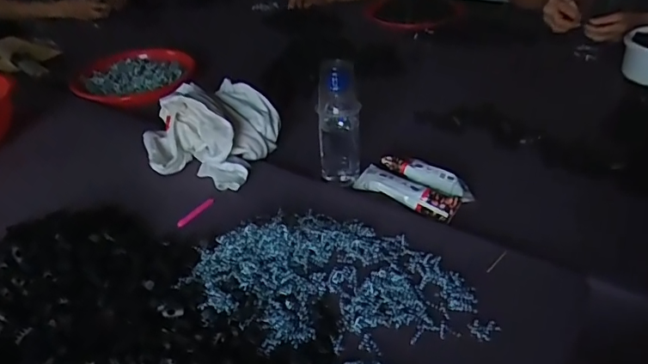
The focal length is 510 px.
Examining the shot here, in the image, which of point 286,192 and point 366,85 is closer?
point 286,192

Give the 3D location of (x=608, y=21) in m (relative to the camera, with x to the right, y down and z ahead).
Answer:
(0.603, -0.339, 1.081)

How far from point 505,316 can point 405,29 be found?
0.876 meters

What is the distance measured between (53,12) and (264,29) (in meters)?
0.599

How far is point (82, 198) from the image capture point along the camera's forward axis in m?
0.729

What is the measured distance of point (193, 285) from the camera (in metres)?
0.571

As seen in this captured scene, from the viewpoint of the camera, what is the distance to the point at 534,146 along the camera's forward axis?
0.828m

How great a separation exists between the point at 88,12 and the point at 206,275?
1191 mm

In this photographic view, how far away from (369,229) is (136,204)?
0.328 meters

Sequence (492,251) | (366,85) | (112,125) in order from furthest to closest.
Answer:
1. (366,85)
2. (112,125)
3. (492,251)

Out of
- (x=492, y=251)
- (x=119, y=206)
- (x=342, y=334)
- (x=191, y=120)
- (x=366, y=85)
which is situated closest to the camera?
(x=342, y=334)

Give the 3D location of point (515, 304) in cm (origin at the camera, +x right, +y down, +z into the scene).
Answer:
(22.1, 14.2, 59.1)

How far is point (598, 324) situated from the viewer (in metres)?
0.575

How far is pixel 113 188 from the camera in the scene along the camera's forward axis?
737mm

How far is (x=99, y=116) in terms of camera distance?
36.76 inches

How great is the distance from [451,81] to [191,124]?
0.670 meters

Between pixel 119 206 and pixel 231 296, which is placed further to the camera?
pixel 119 206

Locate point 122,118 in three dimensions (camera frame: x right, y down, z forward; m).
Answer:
(-0.360, -0.114, 0.912)

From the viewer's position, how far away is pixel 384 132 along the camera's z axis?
0.882 meters

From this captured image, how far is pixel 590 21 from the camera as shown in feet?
3.574

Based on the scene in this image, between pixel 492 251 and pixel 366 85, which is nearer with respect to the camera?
pixel 492 251

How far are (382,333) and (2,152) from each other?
72.8 centimetres

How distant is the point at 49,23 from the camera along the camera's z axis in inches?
58.00
